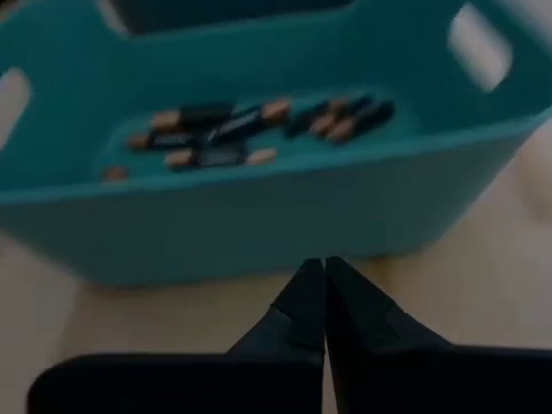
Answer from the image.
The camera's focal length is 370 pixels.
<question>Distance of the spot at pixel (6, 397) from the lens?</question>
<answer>0.142 meters</answer>
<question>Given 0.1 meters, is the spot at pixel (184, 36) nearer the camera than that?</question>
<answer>no</answer>
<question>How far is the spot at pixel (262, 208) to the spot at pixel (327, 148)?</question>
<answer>0.104 meters</answer>
